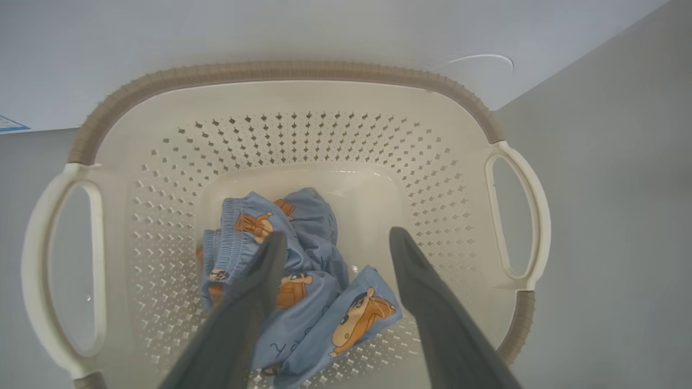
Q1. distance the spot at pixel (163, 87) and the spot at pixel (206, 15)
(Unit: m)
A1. 0.049 meters

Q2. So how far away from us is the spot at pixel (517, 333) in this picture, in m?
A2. 0.185 meters

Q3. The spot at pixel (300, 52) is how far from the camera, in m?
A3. 0.178 meters

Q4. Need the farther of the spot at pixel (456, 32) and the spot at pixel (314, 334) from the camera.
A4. the spot at pixel (314, 334)

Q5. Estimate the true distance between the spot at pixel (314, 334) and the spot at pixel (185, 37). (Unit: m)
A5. 0.218 meters

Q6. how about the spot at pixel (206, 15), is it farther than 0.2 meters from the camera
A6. no

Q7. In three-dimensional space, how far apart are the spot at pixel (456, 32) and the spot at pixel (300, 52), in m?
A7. 0.104 meters

